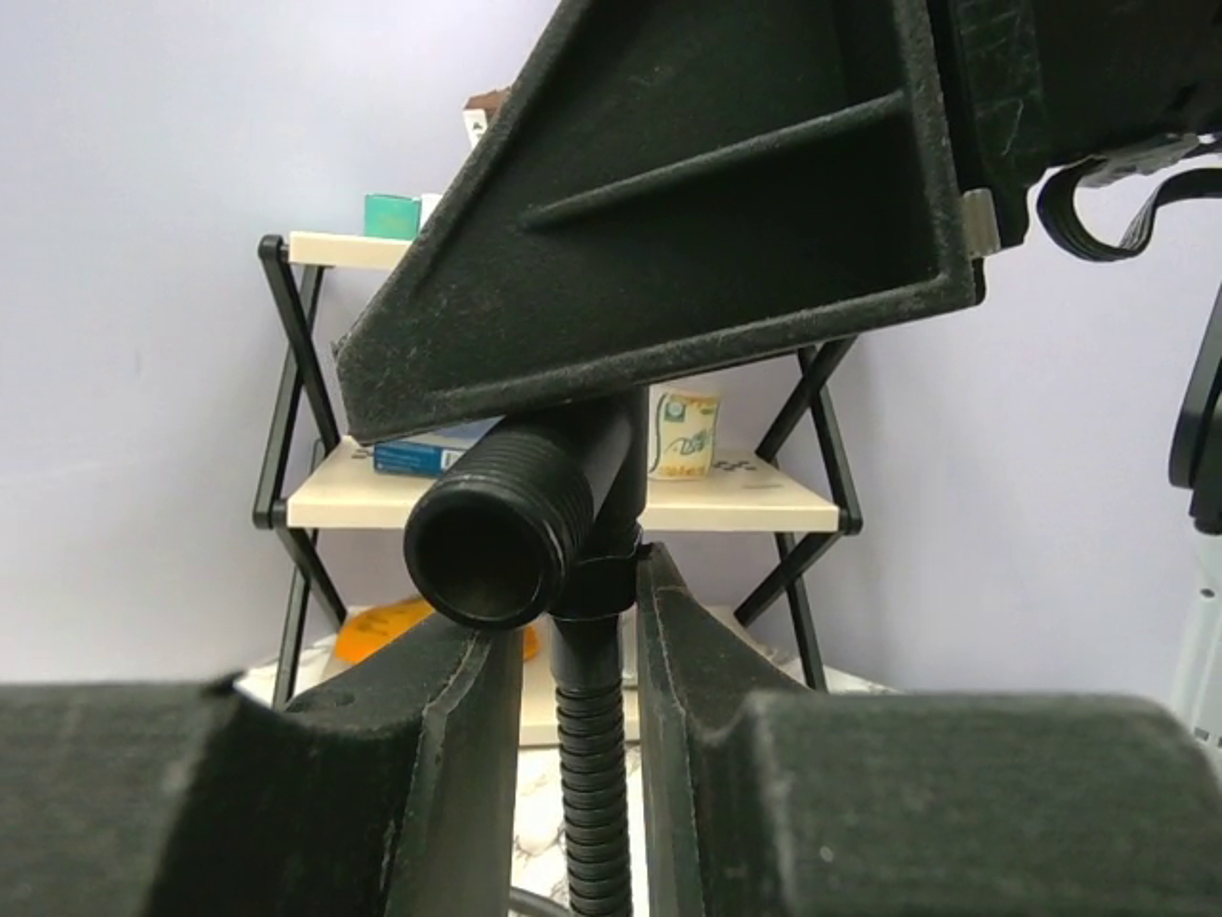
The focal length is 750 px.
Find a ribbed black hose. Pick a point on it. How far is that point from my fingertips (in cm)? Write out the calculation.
Where the fingertips would meet: at (584, 562), depth: about 14.9 cm
Ribbed black hose: at (592, 715), depth: about 14.3 cm
Ahead = object depth - fingertip depth = 14.3 - 14.9 = -0.6 cm
Right of the fingertips: about 0.2 cm
Down from the fingertips: about 2.9 cm
Total distance = sqrt(ahead^2 + right^2 + down^2) = sqrt((-0.6)^2 + 0.2^2 + 2.9^2) = 3.0 cm
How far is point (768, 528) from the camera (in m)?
0.658
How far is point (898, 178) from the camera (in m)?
0.086
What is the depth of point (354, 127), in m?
0.779
